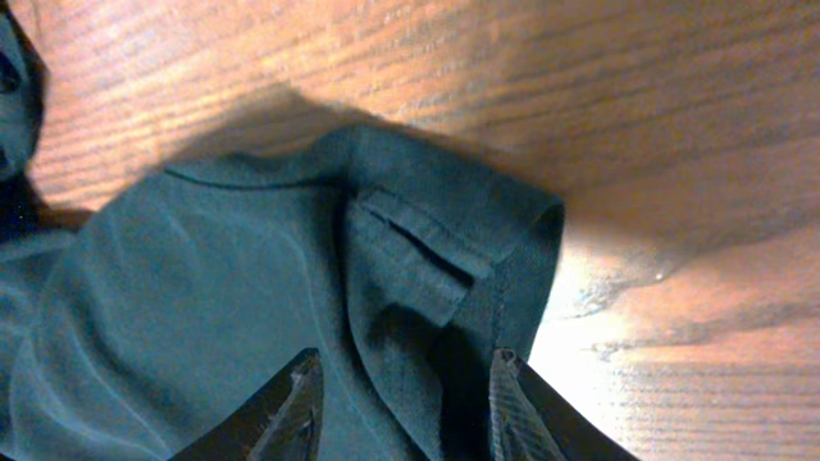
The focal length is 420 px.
Input: What does the arm have to do, in the gripper's frame, to bring its fingertips to the fabric at <360, 249>? A rough figure will do.
Output: Left: 0.02 meters, up: 0.01 meters, forward: 0.06 meters
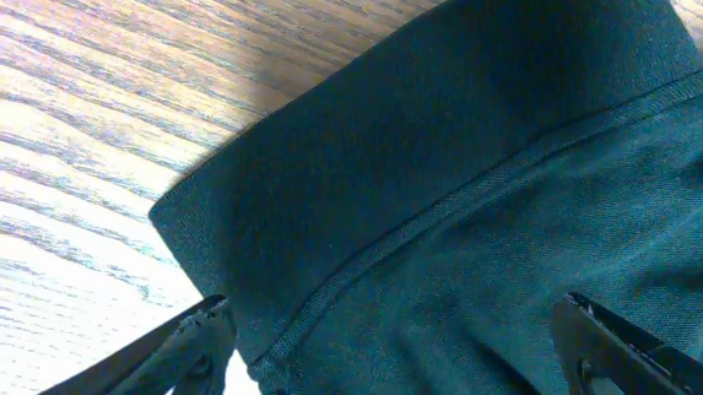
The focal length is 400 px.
Input: What does the arm have to do, in the gripper's frame, to bring its fingertips to the fabric at <524, 161>? A rough figure will do.
Output: Right: 0.05 meters, up: 0.01 meters, forward: 0.06 meters
